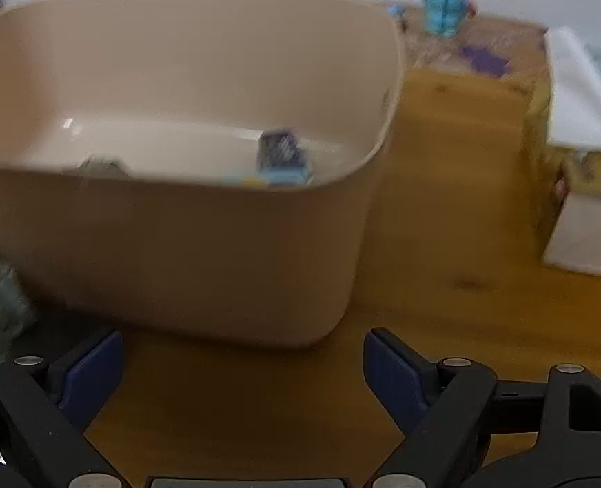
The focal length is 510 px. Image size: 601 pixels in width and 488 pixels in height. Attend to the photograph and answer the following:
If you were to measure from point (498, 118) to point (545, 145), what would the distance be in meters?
0.13

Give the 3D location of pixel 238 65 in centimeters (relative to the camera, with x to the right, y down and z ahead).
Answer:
(-4.3, -12.7, 35.0)

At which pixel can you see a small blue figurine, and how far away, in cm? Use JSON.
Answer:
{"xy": [446, 5], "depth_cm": 51.9}

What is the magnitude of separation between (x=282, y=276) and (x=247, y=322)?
0.04m

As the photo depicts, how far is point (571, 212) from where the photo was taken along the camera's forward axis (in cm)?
27.0

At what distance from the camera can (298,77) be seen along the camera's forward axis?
347 millimetres

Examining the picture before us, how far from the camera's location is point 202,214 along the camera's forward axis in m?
0.18

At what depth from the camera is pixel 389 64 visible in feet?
0.90

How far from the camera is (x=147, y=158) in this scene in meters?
0.37

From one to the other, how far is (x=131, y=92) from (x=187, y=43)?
6.8 cm

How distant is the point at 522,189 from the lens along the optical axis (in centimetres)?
35.5

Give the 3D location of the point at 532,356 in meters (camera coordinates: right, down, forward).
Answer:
(0.127, 0.062, 0.258)

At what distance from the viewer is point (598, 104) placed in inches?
11.68

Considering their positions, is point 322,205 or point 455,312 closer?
point 322,205

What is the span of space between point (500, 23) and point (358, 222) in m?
0.52

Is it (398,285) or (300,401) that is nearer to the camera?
(300,401)

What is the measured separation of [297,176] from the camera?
1.047 ft

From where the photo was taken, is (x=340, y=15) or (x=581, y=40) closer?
(x=340, y=15)
